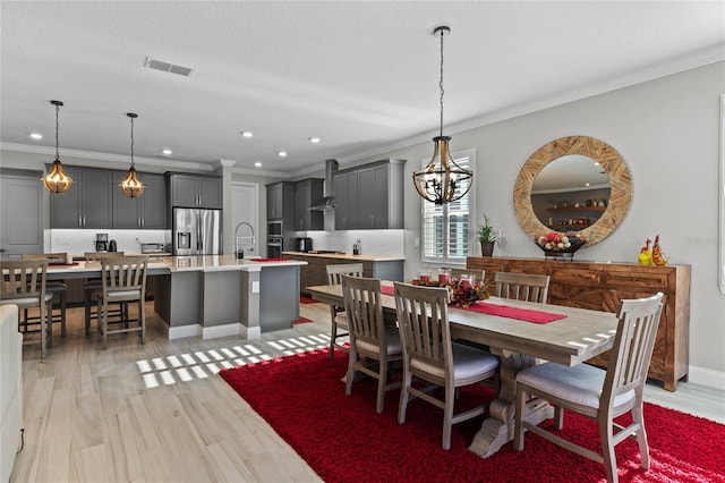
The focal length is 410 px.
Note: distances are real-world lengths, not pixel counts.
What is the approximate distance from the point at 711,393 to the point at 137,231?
8695 millimetres

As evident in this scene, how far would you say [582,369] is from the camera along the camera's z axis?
234 cm

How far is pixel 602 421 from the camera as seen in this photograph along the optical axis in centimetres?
194

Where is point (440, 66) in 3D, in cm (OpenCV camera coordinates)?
(68, -154, 360)

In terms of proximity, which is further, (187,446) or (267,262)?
(267,262)

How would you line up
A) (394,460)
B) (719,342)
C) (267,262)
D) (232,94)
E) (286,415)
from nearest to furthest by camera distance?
(394,460), (286,415), (719,342), (232,94), (267,262)

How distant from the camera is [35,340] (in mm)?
4086

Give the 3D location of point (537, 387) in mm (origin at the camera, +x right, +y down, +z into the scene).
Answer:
(934, 777, 2184)

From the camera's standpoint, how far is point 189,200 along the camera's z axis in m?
7.89

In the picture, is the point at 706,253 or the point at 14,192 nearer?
the point at 706,253

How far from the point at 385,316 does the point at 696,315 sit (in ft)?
8.79

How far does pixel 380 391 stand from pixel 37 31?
11.6 ft

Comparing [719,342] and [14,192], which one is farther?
[14,192]

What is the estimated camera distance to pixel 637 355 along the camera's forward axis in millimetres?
2035

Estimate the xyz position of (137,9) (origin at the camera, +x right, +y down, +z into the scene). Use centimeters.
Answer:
(-148, -152, 269)

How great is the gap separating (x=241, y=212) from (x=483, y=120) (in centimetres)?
596

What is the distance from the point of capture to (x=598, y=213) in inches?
161

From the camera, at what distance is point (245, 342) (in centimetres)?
465

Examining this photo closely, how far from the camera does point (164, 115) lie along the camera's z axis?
504 centimetres

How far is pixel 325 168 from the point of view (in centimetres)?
802

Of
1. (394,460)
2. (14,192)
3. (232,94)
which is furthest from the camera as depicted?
(14,192)

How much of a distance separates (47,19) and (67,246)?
18.7 feet

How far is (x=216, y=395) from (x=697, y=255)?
13.5 ft
